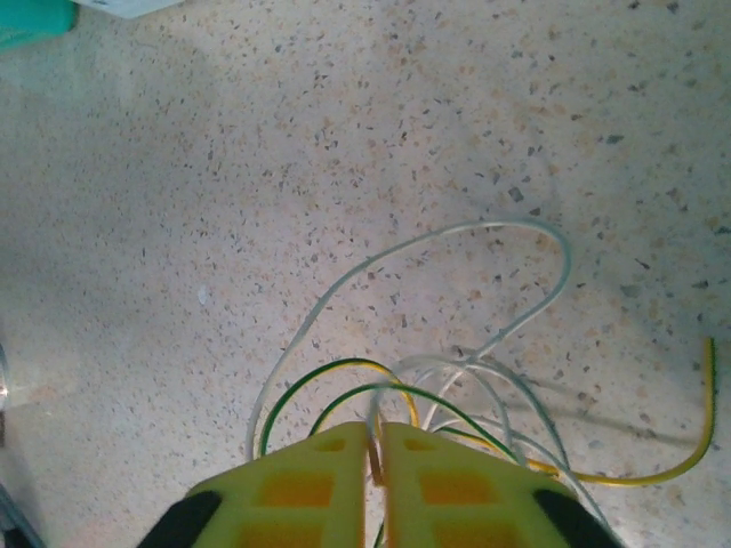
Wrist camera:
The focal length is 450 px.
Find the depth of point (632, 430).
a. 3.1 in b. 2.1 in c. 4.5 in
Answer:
c
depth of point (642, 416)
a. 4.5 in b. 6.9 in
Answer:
a
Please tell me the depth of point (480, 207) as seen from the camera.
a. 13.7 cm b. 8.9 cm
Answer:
a
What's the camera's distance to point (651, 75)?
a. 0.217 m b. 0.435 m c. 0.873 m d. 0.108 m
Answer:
d
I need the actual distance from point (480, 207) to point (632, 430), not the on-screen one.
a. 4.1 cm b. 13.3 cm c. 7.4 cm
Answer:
c
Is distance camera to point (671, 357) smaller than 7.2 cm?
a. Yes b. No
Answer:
b
